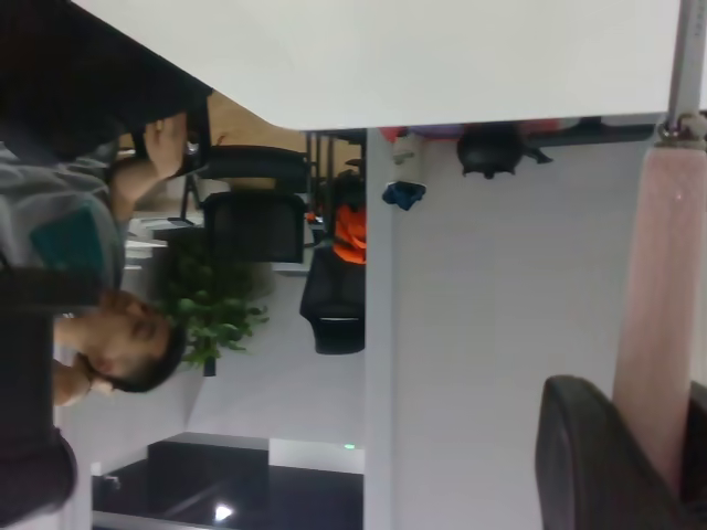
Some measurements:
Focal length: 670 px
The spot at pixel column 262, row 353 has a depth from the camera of 4.568 m.
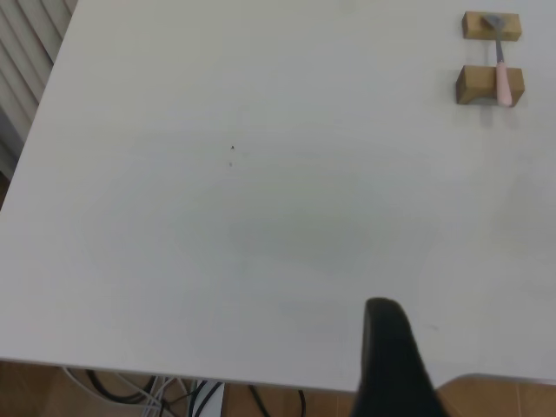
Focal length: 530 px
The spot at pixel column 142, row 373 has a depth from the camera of 0.471 m.
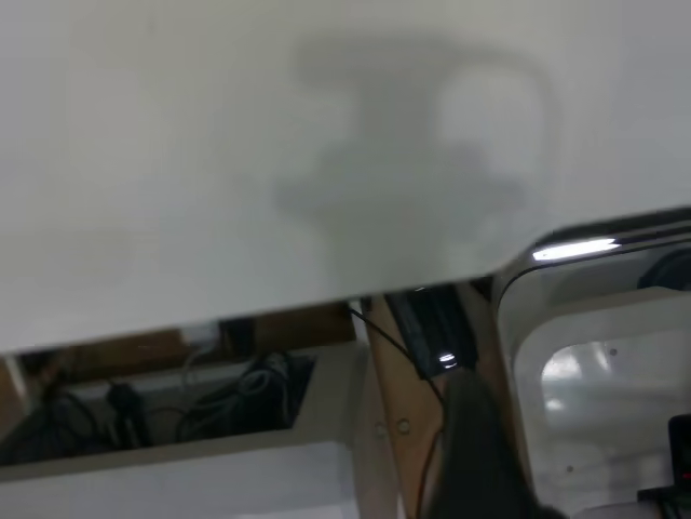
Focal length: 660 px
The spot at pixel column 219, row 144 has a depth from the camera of 0.457 m.
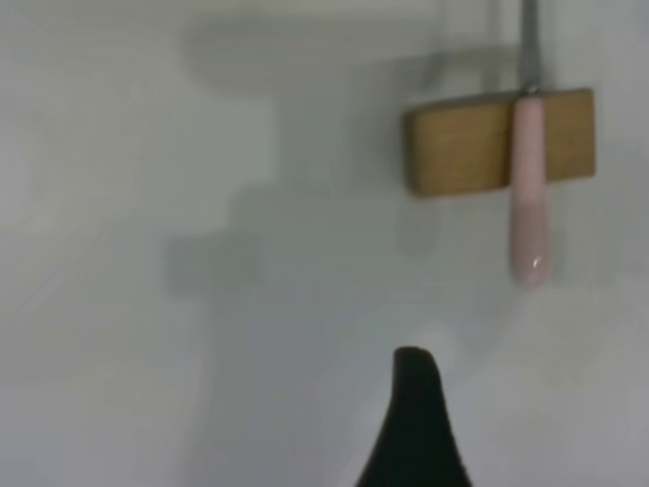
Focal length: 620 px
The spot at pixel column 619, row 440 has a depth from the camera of 0.282 m.
